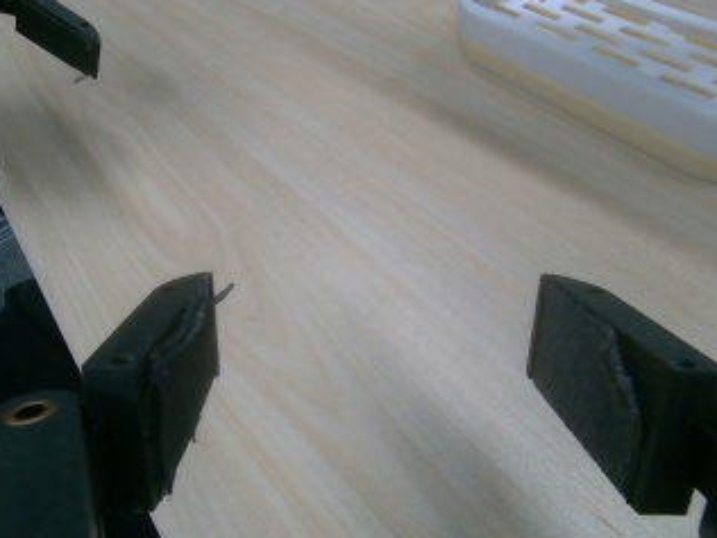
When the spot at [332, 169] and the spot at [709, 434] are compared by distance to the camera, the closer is the spot at [709, 434].
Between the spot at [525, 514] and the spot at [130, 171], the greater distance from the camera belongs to the spot at [130, 171].
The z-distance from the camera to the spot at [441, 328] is 16.3 cm.
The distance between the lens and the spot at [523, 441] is 14.0 cm.
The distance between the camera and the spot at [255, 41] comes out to 28.3 cm.
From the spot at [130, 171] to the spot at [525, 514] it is 21.7 cm.
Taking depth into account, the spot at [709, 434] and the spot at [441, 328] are 9.7 cm apart.
